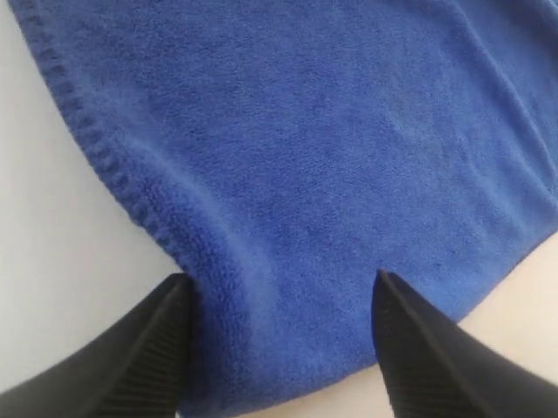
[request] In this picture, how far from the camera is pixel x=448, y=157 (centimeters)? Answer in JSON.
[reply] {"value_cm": 23.2}
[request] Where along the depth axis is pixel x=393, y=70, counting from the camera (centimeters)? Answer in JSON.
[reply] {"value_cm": 21.1}
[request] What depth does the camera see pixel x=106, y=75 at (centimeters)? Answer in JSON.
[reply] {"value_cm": 12.6}
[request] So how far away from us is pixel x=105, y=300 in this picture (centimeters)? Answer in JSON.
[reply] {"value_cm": 11.8}
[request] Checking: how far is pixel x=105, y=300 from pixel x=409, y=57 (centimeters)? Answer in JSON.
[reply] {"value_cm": 18.1}
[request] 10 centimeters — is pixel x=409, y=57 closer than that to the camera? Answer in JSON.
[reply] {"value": false}
